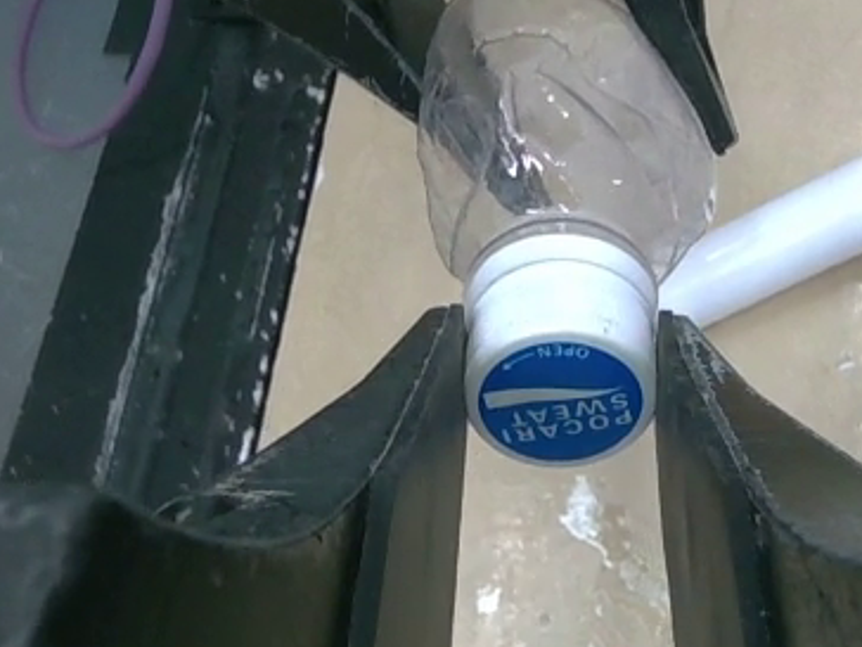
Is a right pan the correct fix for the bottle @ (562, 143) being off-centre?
yes
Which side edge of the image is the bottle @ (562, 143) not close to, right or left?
left
